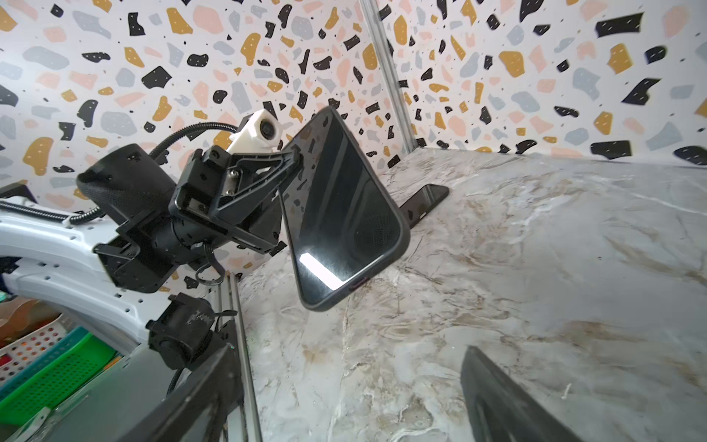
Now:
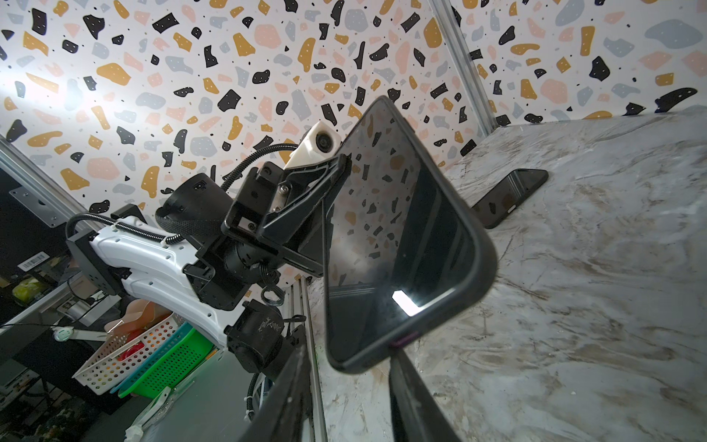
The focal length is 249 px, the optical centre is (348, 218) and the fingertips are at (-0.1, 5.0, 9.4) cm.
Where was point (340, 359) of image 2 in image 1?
[312, 302]
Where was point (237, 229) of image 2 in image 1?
[187, 210]
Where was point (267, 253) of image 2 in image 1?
[214, 233]
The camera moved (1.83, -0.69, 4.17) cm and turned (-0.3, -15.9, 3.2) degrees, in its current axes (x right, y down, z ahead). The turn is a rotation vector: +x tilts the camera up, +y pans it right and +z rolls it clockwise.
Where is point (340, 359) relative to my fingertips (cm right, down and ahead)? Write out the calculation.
In image 1: (312, 302)
Lens distortion: small
Corrected for the turn = (312, 302) rotated by (0.3, 15.9, -3.2) degrees = (386, 301)
Shift in y = 301 − 359 = -58 px
Pixels from centre = 301 − 218 = 83 px
Depth = (focal length × move down − pixels from centre × move ahead) / shift = (249 × (-0.69) − 83 × 4.17) / (-58) = (-171.81 − 346.11) / (-58) = -517.92 / (-58) = 8.9 cm
Right of the camera ≈ -0.3 cm
Down from the camera ≈ 4.8 cm
Offset = (right, down, depth) − fingertips = (-0.3, 4.8, 8.9) − (-0.1, 5.0, 9.4) = (-0.2, -0.2, -0.5) cm
If I closed now, would that point be between the fingertips? yes
